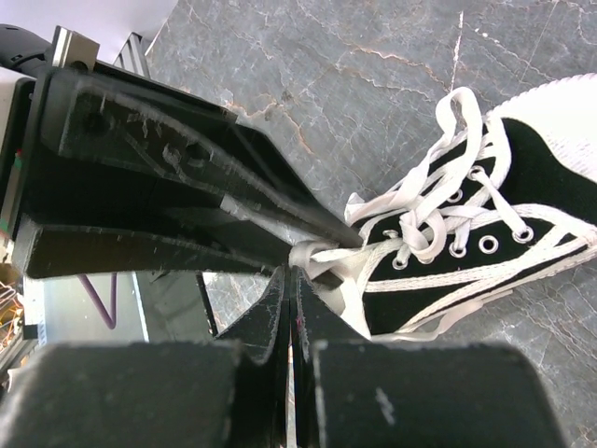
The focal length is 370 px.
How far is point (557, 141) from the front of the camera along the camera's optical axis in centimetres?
17.0

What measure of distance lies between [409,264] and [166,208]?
12.2 centimetres

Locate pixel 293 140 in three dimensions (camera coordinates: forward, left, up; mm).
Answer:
(336, 3, 78)

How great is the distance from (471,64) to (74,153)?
0.240 m

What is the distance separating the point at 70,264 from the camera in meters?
0.124

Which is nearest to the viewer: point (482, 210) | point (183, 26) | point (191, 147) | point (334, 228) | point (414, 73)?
point (191, 147)

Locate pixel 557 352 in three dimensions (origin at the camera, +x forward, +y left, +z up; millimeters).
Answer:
(194, -140, -69)

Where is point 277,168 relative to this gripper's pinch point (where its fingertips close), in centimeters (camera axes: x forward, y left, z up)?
(2.5, 0.7, 4.7)

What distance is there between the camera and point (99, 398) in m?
0.031

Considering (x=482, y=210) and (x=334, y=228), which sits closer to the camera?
(x=334, y=228)

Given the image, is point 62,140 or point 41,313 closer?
point 62,140

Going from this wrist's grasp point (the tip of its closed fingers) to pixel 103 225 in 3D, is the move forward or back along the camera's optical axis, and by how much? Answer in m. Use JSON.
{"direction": "back", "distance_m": 0.022}

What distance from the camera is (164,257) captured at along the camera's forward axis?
0.466ft

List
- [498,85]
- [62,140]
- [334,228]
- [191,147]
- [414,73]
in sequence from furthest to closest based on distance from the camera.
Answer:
[414,73] → [498,85] → [334,228] → [191,147] → [62,140]

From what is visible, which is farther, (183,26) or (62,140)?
(183,26)

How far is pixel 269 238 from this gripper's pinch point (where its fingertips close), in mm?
35

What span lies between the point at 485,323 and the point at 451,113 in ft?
0.411

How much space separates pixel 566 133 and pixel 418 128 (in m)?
0.102

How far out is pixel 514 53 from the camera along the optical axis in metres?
0.223

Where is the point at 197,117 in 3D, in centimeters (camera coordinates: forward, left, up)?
(14.5, 4.0, 4.3)

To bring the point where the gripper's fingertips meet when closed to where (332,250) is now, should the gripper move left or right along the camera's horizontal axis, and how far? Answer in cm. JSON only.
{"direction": "right", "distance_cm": 1.9}

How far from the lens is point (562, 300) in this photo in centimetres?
19.5

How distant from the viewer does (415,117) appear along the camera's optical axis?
0.856 ft

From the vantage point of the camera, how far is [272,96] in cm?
36.0

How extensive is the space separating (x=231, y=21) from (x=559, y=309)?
41.9 centimetres

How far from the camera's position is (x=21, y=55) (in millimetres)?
159

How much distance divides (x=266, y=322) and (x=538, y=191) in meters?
0.152
